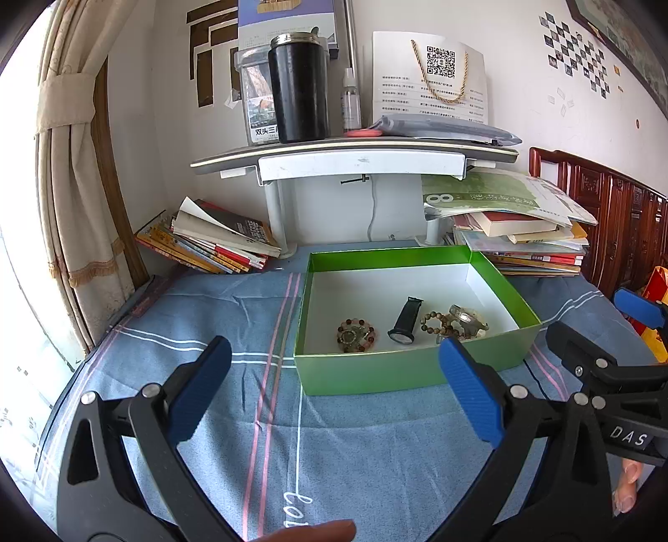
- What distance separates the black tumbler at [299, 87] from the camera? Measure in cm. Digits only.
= 26.7
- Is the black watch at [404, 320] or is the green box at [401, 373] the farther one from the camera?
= black watch
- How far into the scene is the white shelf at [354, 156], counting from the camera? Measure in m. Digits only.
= 0.268
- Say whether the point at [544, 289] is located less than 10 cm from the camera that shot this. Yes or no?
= No
